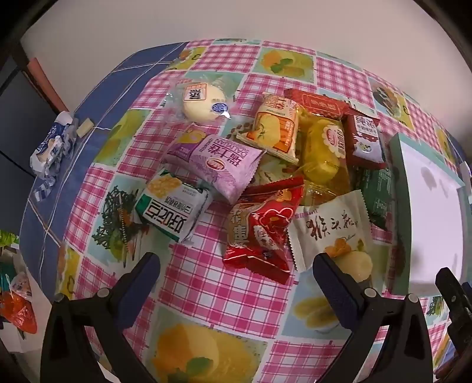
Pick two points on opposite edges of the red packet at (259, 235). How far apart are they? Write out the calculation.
Actual span ~ 7.5 cm
Edge pixels: (254, 272), (268, 183)
Span in pixels = sqrt((268 - 254)**2 + (272 - 183)**2) = 90 px
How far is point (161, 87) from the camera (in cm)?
26.9
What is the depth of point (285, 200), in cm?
13.0
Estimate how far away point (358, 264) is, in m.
0.12
